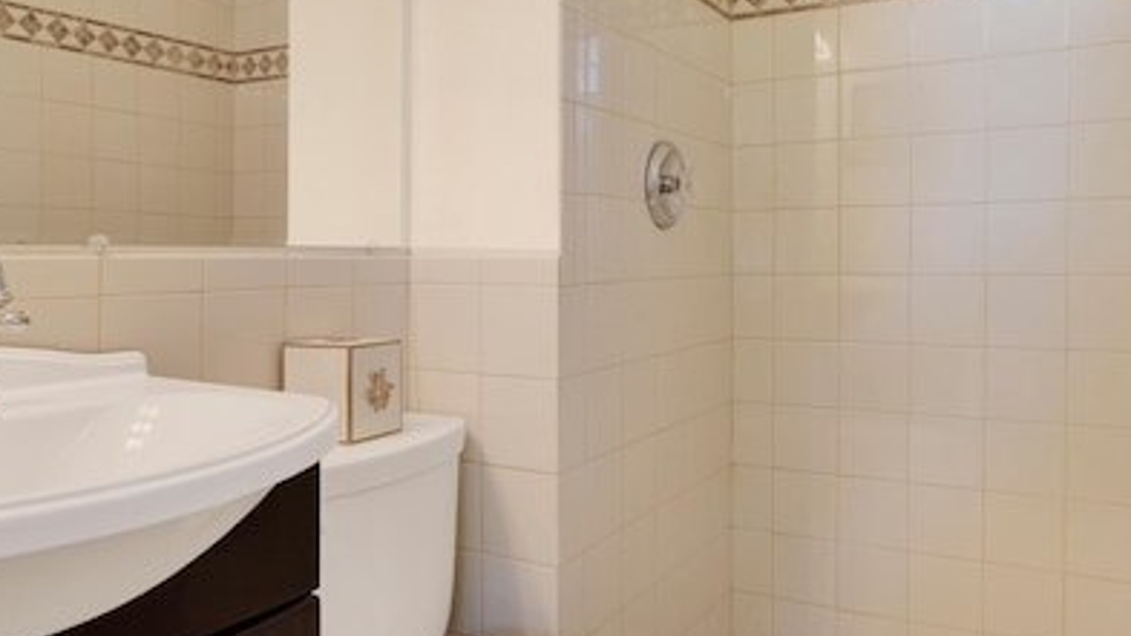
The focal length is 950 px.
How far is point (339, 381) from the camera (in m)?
1.451
